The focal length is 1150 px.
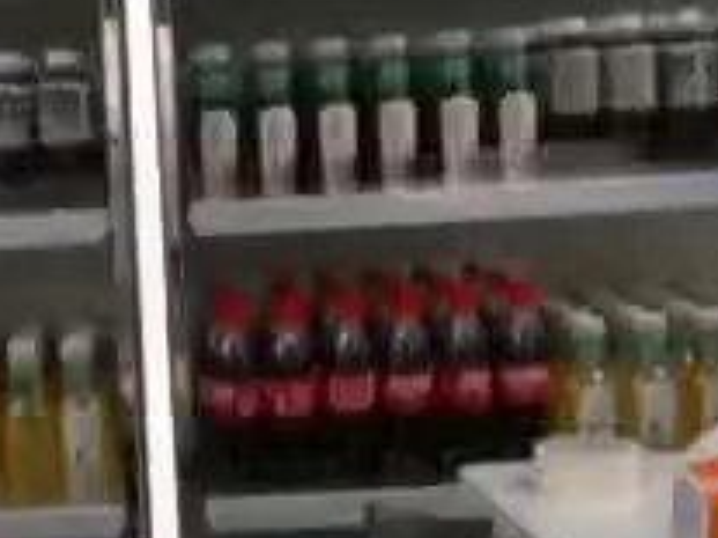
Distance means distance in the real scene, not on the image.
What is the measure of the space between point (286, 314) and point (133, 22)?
1.350 feet

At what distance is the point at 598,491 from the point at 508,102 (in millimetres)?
530

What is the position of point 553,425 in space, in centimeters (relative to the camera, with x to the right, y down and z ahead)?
(22.8, 19.2, 148.0)

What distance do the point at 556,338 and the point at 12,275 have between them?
77.4 cm

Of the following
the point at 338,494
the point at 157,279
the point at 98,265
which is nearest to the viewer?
the point at 157,279

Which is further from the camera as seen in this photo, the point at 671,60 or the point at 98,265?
the point at 98,265

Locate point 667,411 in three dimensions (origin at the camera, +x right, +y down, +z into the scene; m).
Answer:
(0.357, 0.171, 1.473)

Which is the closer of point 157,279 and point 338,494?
point 157,279

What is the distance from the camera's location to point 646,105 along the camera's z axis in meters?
1.497

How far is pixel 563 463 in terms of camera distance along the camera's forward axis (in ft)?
3.821

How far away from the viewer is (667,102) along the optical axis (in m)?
1.505

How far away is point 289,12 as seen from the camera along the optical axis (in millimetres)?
1671

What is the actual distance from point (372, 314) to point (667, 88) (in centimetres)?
44.8

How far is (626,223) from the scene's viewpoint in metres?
1.801

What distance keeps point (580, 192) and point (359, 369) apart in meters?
0.339

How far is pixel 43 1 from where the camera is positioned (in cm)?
155.4

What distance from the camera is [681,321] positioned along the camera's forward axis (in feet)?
4.885

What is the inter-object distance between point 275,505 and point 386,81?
53.3 centimetres

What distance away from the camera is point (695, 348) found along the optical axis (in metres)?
1.484

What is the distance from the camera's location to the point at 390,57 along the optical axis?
146.0 cm

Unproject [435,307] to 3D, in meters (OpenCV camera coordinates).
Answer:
(0.087, 0.048, 1.487)

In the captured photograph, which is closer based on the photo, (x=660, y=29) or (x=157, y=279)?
(x=157, y=279)

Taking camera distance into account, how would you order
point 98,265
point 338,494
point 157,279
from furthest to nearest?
point 98,265 → point 338,494 → point 157,279
